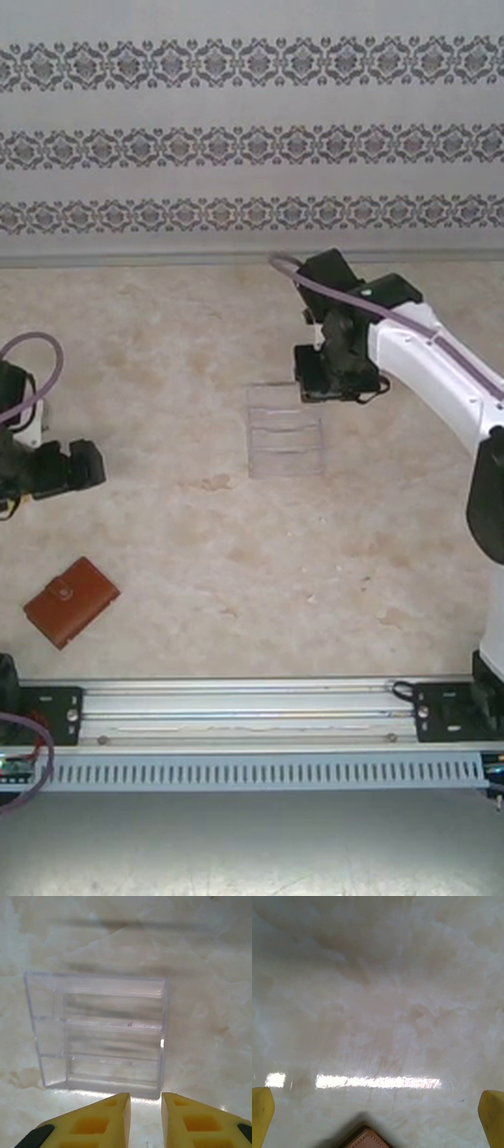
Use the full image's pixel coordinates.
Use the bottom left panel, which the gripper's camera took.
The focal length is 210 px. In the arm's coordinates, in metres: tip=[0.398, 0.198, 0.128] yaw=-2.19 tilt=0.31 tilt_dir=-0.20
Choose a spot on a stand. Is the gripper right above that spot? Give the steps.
Stand: at (100, 1035)
Going straight down, the gripper lands at: (160, 1039)
Offset right in the image ≈ -0.062 m
Offset up in the image ≈ 0.003 m
Image right, in the arm's axes = (cos(yaw), sin(yaw)) = (cos(-2.19), sin(-2.19)) = (-0.580, -0.814)
Image up, in the arm's axes = (-sin(yaw), cos(yaw)) = (0.814, -0.580)
Move = offset right · image right + offset up · image up = -0.062 · (-0.580, -0.814) + 0.003 · (0.814, -0.580) = (0.038, 0.049) m
Goal = tip + move = (0.398, 0.198) + (0.038, 0.049) = (0.436, 0.247) m
Distance to move = √(0.038² + 0.049²) = 0.062 m
Lined up (within 0.02 m)? 0.062 ≥ 0.02, so no
